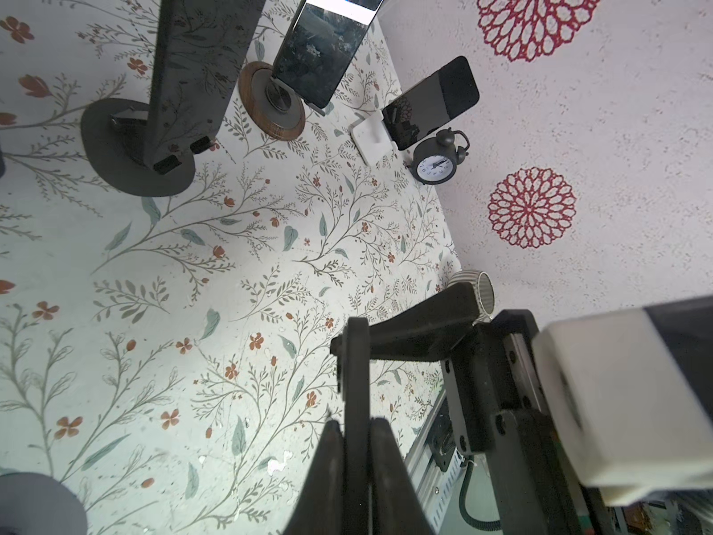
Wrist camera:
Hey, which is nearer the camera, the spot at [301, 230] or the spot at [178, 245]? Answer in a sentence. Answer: It's the spot at [178, 245].
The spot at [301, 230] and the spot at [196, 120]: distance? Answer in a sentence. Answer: That's roughly 17.7cm.
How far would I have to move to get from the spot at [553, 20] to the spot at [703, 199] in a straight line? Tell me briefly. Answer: About 39.2cm apart.
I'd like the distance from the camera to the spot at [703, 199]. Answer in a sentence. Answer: The camera is 50.7cm from the spot at [703, 199].
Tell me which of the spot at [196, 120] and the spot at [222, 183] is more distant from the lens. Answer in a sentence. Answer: That's the spot at [222, 183].
